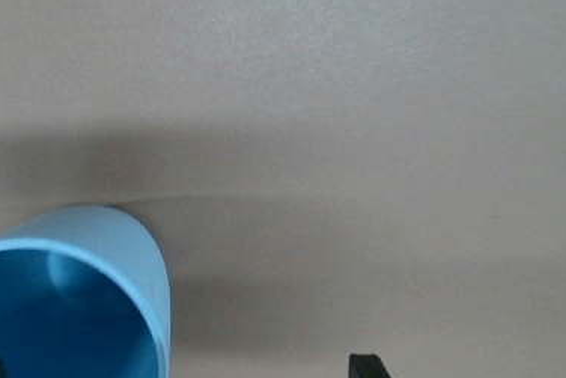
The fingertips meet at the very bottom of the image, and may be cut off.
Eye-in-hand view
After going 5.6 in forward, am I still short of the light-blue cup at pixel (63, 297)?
No.
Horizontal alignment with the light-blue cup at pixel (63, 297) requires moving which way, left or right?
Left.
